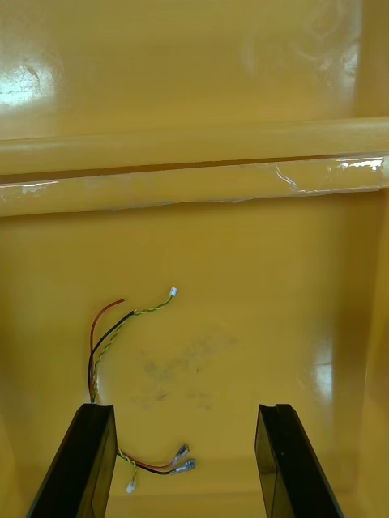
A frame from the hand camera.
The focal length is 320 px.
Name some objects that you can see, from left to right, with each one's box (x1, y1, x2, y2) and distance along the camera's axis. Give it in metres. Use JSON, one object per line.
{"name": "yellow plastic bin", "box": [0, 0, 389, 518], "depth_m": 0.142}
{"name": "wire harness", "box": [88, 287, 195, 493], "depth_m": 0.279}

